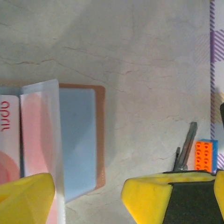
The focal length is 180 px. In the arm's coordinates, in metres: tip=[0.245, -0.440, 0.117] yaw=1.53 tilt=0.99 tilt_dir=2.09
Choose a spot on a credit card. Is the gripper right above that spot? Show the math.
Credit card: at (2, 140)
Where the gripper would land: (43, 156)
Offset right in the image ≈ -0.032 m
Offset up in the image ≈ 0.018 m
Image right, in the arm's axes = (cos(yaw), sin(yaw)) = (cos(1.53), sin(1.53)) = (0.041, 0.999)
Image up, in the arm's axes = (-sin(yaw), cos(yaw)) = (-0.999, 0.041)
Move = offset right · image right + offset up · image up = -0.032 · (0.041, 0.999) + 0.018 · (-0.999, 0.041) = (-0.019, -0.031) m
Goal = tip + move = (0.245, -0.440) + (-0.019, -0.031) = (0.226, -0.471) m
Distance to move = √((-0.019)² + (-0.031)²) = 0.036 m
Lined up (within 0.02 m)? 0.036 ≥ 0.02, so no
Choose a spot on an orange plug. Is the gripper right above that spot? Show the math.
Orange plug: at (203, 154)
Where the gripper would land: (43, 156)
Offset right in the image ≈ 0.318 m
Offset up in the image ≈ -0.053 m
Image right, in the arm's axes = (cos(yaw), sin(yaw)) = (cos(1.53), sin(1.53)) = (0.041, 0.999)
Image up, in the arm's axes = (-sin(yaw), cos(yaw)) = (-0.999, 0.041)
Move = offset right · image right + offset up · image up = 0.318 · (0.041, 0.999) + (-0.053) · (-0.999, 0.041) = (0.066, 0.316) m
Goal = tip + move = (0.245, -0.440) + (0.066, 0.316) = (0.311, -0.124) m
Distance to move = √(0.066² + 0.316²) = 0.323 m
Lined up (within 0.02 m)? 0.323 ≥ 0.02, so no
